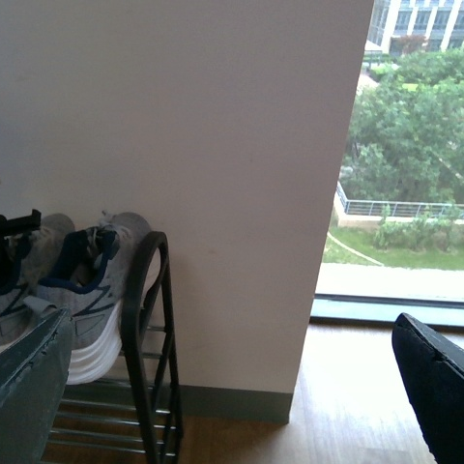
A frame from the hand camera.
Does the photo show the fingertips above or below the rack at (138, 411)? In the photo, the fingertips are above the rack at (138, 411).
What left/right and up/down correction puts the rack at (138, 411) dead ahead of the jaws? In the plane normal to the approach direction, the tool must move to align with the rack at (138, 411) by 8.1 cm left and 32.2 cm down.
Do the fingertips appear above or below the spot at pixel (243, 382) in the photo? In the photo, the fingertips are above the spot at pixel (243, 382).
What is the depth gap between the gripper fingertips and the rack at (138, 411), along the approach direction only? To be level with the rack at (138, 411), the gripper must still advance 20.3 cm.
